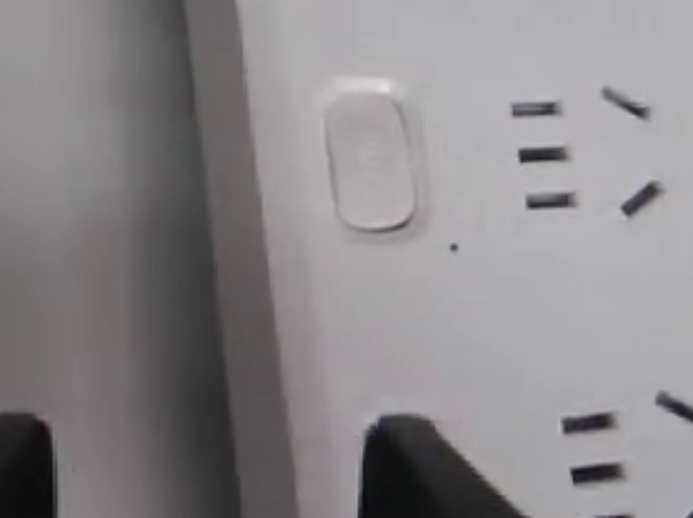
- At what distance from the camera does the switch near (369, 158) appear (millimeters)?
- It's roughly 160 mm from the lens.
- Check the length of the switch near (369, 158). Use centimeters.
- Around 1.8 cm, longest side.
